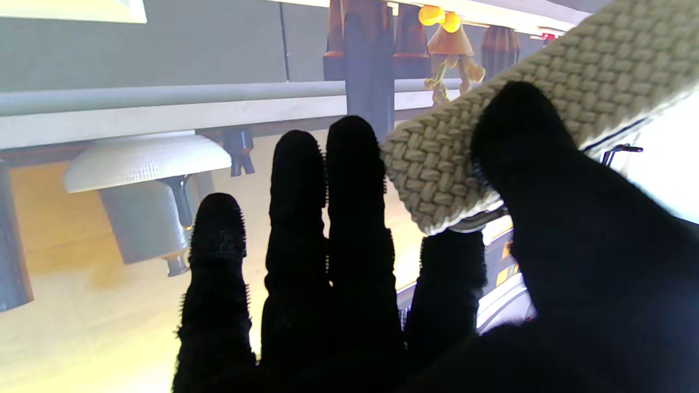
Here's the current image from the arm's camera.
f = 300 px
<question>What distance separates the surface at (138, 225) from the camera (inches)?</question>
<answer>about 12.5 in</answer>
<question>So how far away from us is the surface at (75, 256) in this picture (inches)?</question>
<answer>about 11.6 in</answer>
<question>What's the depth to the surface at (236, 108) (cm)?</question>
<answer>about 34.2 cm</answer>
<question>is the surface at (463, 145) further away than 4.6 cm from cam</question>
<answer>yep</answer>
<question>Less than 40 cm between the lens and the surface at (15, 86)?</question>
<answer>yep</answer>
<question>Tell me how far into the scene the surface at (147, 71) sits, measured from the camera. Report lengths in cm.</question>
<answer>about 28.8 cm</answer>
